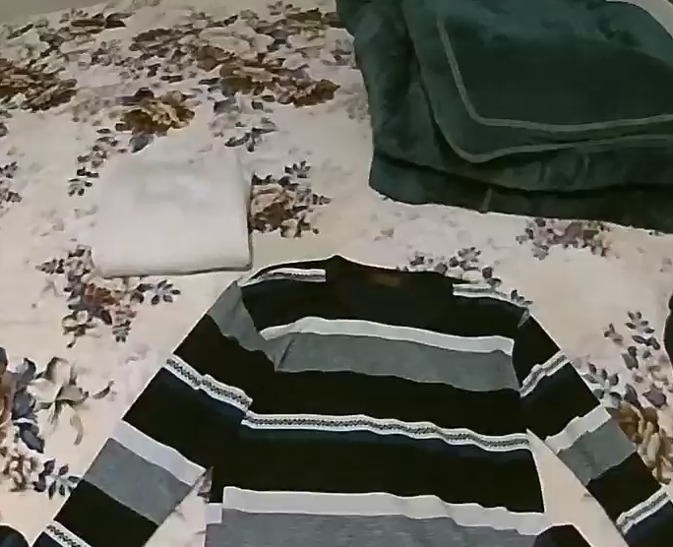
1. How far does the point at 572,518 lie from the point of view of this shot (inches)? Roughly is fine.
28 inches
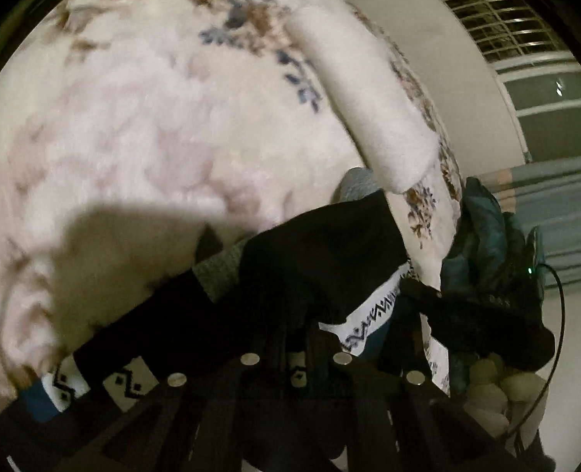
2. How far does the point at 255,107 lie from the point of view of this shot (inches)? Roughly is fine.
6 inches
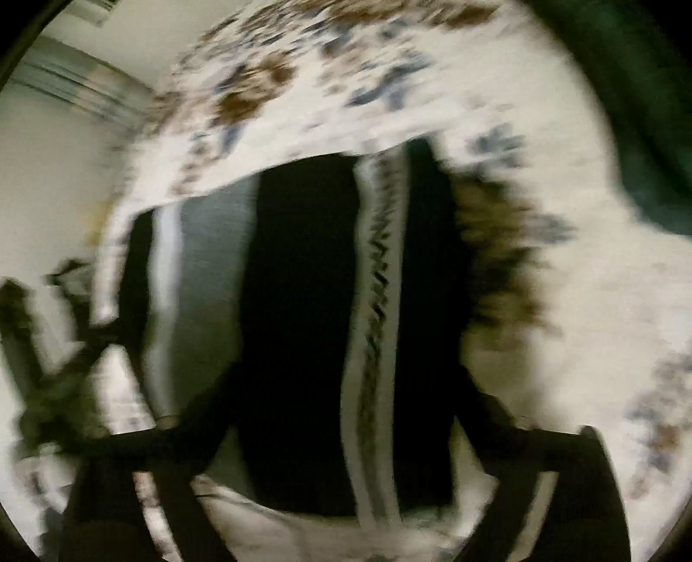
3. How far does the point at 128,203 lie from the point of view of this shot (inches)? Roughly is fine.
8 inches
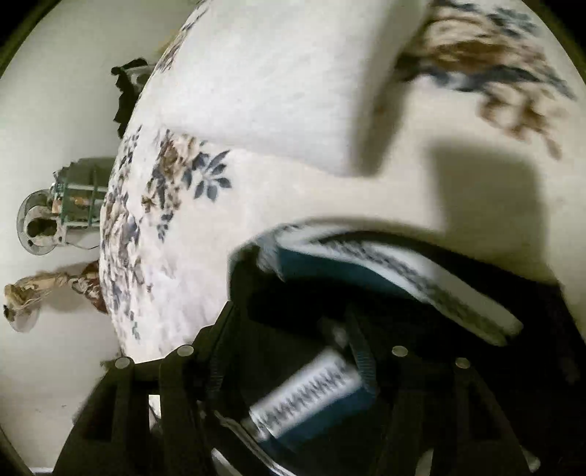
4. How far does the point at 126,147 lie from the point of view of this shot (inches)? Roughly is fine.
15 inches
